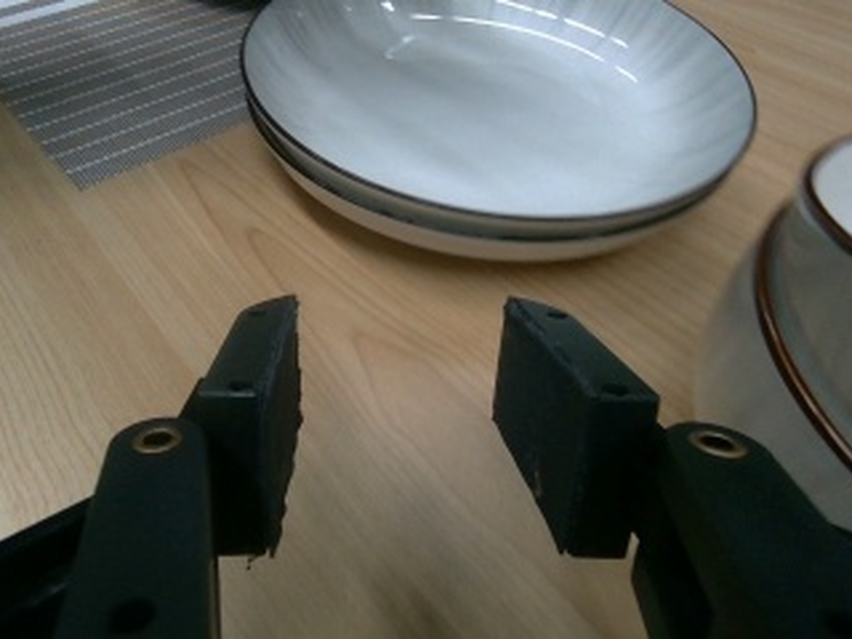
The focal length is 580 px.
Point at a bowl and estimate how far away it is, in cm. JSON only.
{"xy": [517, 118], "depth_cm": 24.0}
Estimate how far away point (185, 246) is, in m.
0.20
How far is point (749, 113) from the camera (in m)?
0.19
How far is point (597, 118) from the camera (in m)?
0.24
